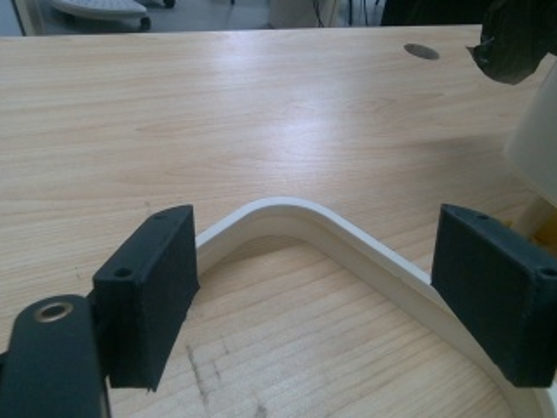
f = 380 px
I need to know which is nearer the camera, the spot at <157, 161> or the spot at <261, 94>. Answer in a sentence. Measured from the camera, the closer of the spot at <157, 161> and the spot at <261, 94> is the spot at <157, 161>.
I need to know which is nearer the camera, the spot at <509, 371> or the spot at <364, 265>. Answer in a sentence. Measured from the camera, the closer of the spot at <509, 371> and the spot at <364, 265> is the spot at <509, 371>.
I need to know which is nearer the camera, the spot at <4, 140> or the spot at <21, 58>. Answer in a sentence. Measured from the camera, the closer of the spot at <4, 140> and the spot at <21, 58> is the spot at <4, 140>.
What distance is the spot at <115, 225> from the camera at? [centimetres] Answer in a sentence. From the look of it, the spot at <115, 225> is 22.4 cm from the camera.
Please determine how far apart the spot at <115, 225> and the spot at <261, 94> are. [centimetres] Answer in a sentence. The distance separating the spot at <115, 225> and the spot at <261, 94> is roughly 19.8 cm.
